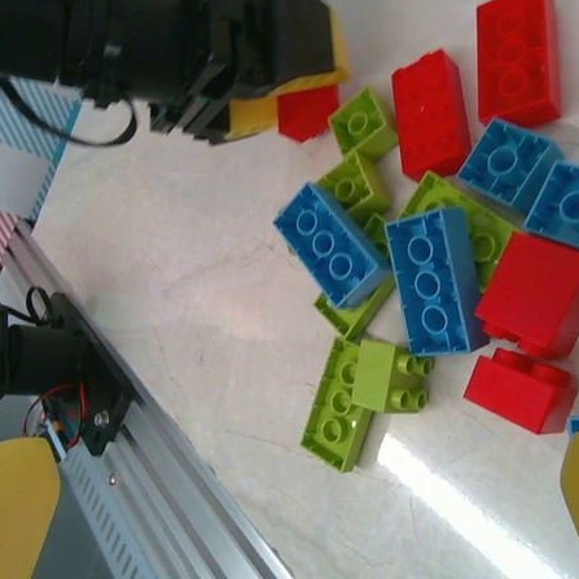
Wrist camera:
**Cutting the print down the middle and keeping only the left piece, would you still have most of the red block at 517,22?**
No.

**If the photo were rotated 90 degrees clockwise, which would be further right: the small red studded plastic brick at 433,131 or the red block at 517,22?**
The red block.

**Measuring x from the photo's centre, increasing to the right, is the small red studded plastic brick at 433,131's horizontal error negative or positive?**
Positive.

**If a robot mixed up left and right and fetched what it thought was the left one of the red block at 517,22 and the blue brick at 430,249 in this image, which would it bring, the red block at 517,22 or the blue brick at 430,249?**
The red block.

